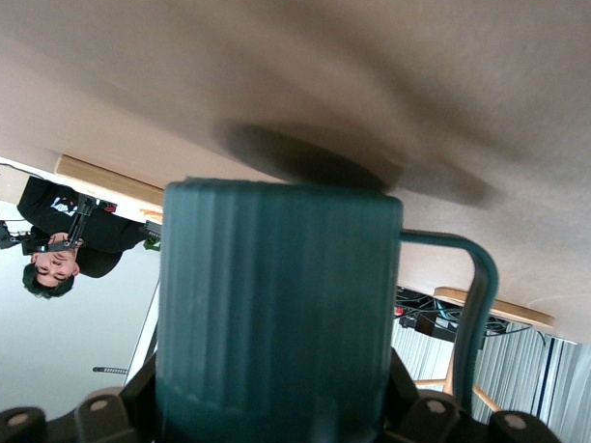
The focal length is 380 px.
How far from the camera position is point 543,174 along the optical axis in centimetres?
9.2

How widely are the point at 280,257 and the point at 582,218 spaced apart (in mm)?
94

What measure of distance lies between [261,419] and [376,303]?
0.044 m

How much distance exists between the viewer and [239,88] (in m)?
0.098

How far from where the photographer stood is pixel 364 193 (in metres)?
0.103

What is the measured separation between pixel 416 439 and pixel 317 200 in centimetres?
6.3

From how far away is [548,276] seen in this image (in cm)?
21.1

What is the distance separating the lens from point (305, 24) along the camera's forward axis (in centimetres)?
6.6

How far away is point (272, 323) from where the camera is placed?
96 millimetres

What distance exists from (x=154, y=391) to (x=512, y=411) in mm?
107

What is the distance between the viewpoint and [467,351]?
4.85 inches

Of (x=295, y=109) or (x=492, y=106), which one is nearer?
(x=492, y=106)

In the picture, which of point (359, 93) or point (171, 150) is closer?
point (359, 93)

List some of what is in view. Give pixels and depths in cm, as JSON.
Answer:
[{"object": "cup", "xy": [278, 302], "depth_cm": 9.6}]

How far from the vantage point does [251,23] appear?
69 millimetres

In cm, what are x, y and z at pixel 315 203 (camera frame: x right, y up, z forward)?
(0.5, 0.5, 9.5)

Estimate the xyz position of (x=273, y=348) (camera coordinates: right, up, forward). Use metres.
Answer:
(-0.006, -0.033, 0.097)

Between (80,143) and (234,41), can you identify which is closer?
(234,41)
